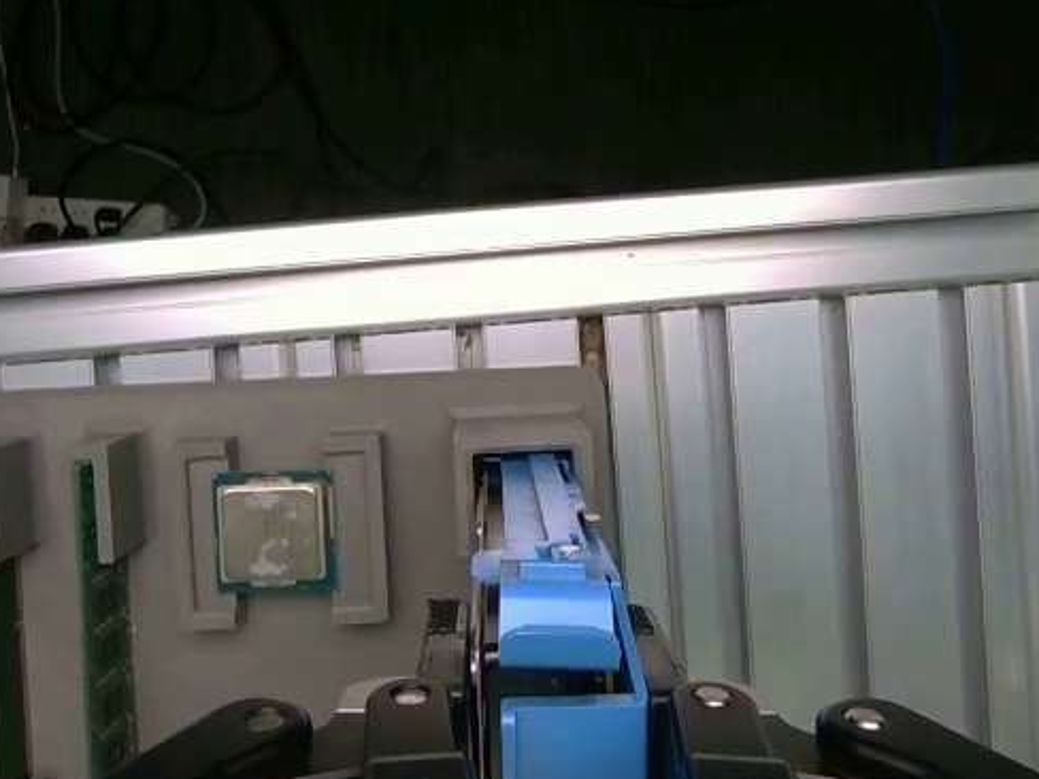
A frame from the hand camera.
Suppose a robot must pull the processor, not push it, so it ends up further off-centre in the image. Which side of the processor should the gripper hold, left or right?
left
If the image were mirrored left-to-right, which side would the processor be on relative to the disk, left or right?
right
